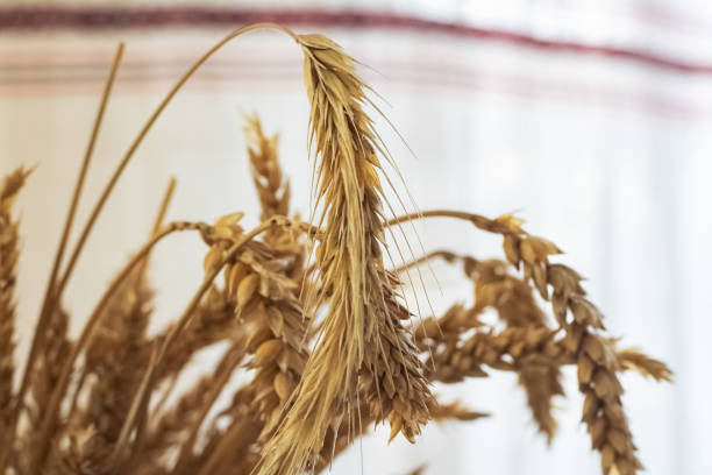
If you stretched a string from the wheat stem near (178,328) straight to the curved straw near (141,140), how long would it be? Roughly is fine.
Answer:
5 cm.
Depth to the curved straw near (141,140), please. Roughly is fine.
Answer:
30 cm.
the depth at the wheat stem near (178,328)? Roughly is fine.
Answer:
28 cm.
